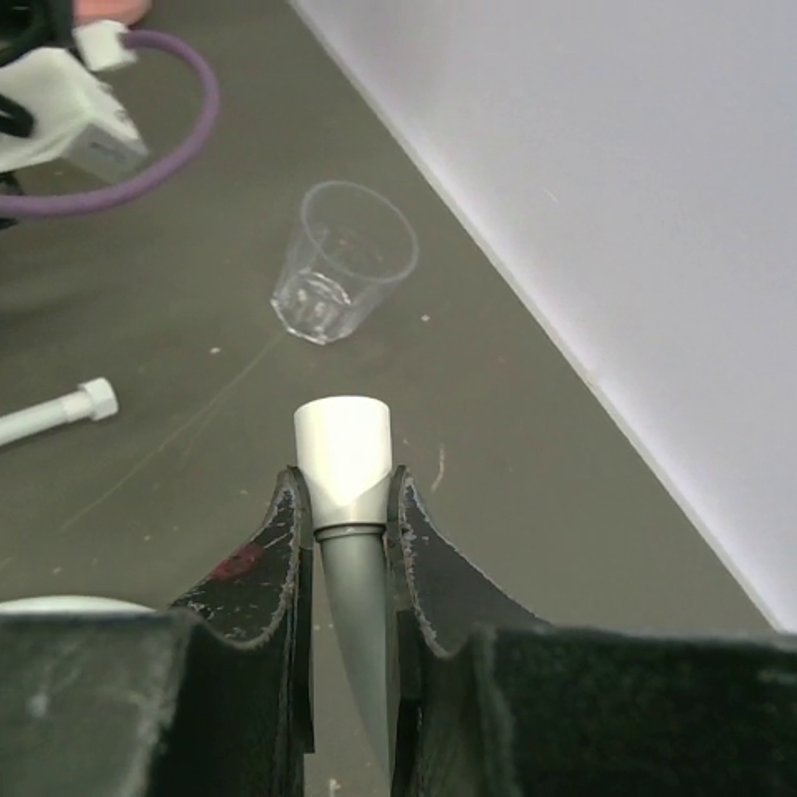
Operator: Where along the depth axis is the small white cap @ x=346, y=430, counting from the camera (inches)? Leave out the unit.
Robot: 5.5
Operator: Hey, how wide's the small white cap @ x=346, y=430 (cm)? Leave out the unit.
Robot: 2.0
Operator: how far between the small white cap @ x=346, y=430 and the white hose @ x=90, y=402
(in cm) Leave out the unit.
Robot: 27.6
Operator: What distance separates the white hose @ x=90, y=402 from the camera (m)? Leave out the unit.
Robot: 0.368
